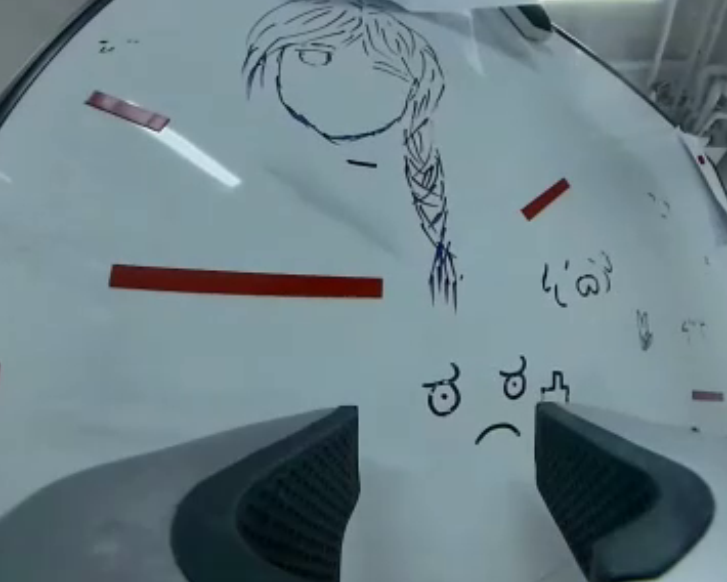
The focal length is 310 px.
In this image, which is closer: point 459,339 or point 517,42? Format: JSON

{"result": "point 459,339"}

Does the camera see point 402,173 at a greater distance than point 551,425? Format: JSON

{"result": true}

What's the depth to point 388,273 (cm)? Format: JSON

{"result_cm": 16.1}

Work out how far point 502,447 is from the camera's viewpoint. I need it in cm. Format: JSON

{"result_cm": 14.8}

